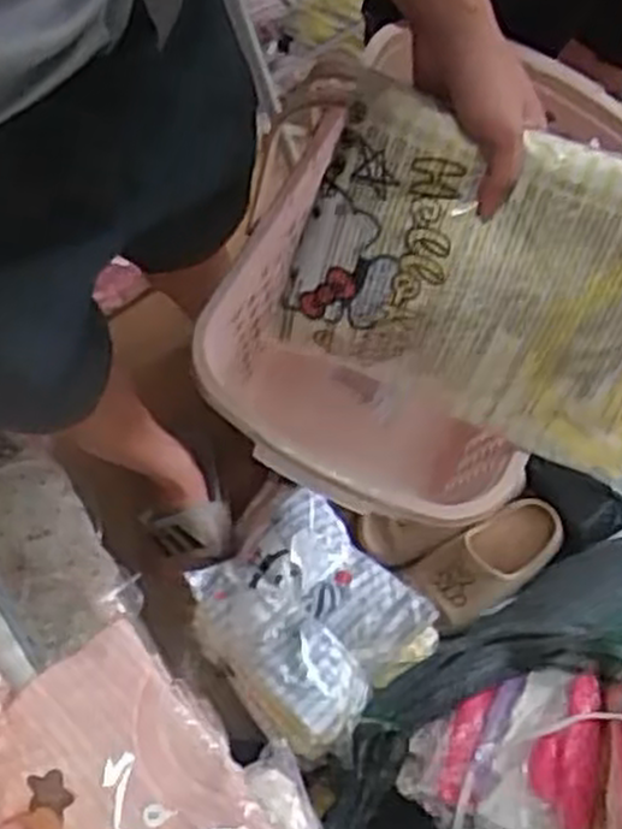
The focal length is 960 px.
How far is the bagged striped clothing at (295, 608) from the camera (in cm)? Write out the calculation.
Endpoints: (189, 572), (350, 733)
True size ~ 28.7 cm
Apparent size = sqrt((350 - 189)**2 + (733 - 572)**2) = 228 px
Depth = focal length * true size / apparent size = 960 * 28.7 / 228 = 120.8 cm
